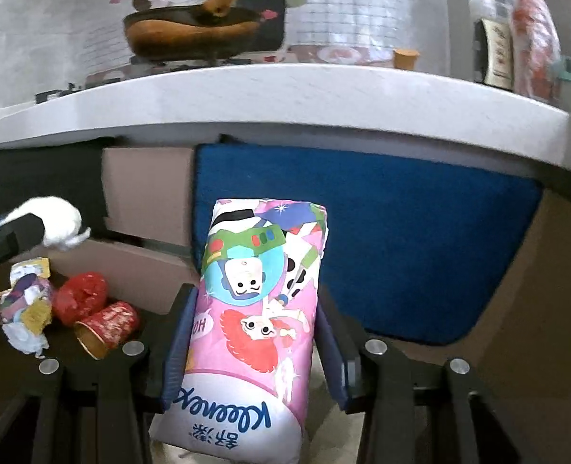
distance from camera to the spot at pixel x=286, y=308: 4.0 inches
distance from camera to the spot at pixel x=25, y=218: 4.3 inches
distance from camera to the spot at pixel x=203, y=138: 12.3 inches
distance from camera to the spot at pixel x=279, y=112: 9.4 inches
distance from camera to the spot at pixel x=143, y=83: 9.9 inches
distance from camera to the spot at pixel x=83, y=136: 13.9 inches
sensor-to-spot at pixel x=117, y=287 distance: 17.5 inches
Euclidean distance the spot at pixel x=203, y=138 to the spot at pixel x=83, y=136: 8.7 inches
